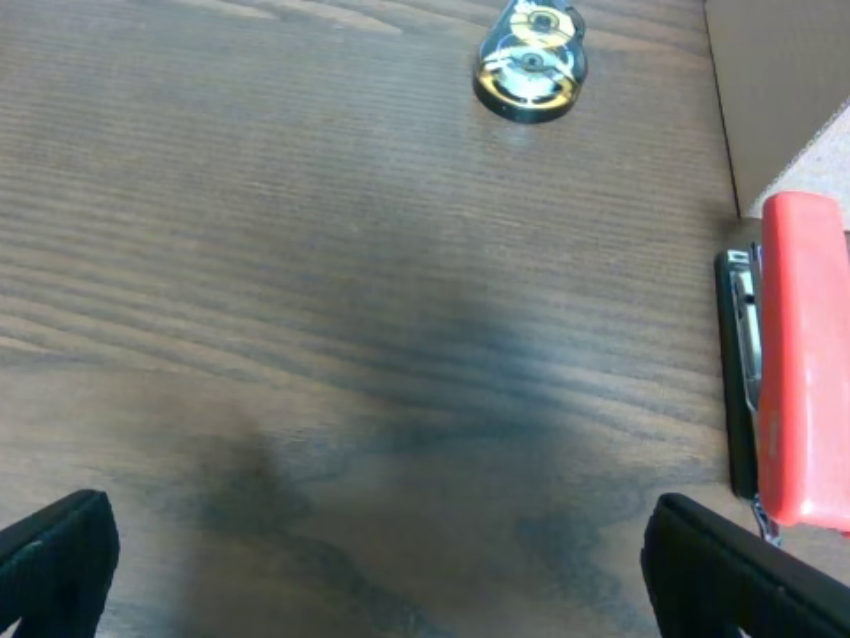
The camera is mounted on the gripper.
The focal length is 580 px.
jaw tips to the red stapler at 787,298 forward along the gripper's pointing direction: 8.0 centimetres
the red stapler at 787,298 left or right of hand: right
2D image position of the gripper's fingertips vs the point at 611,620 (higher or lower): higher
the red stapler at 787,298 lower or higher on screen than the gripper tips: higher
